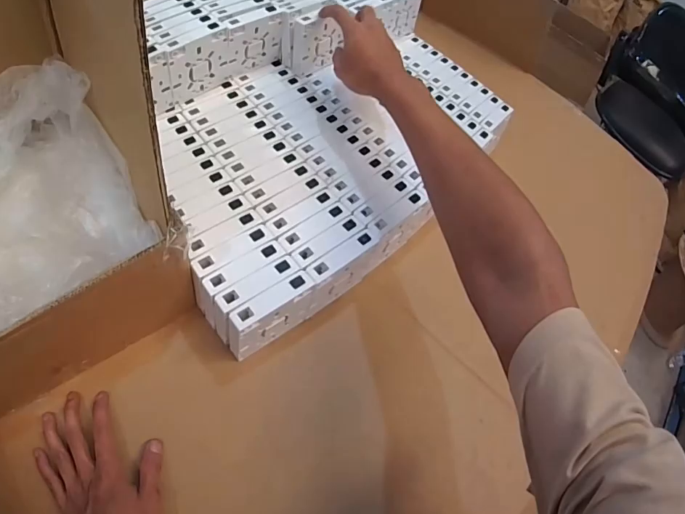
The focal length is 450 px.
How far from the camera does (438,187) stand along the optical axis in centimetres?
37.7

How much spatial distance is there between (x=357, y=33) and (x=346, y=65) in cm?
3.9

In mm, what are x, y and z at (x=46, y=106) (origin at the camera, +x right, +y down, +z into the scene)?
(-296, -147, 359)

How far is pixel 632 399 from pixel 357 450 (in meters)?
0.275

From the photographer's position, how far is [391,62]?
0.451m

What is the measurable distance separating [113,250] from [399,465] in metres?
0.367

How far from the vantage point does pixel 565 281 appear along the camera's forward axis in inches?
11.44

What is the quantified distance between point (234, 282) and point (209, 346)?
96 millimetres

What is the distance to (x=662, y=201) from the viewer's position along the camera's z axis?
73.3 centimetres

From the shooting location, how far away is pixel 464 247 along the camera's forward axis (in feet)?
1.139

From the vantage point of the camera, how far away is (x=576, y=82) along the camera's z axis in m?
1.447

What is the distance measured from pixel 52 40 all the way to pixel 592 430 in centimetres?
60.0

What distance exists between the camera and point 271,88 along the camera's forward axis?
1.805 feet

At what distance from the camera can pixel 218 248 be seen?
1.358 ft

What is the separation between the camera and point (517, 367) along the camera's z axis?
27.2 cm

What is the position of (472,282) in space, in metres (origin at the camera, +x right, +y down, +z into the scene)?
(0.102, 0.022, 0.339)

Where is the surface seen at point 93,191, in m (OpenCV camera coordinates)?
(-0.263, -0.065, 0.418)
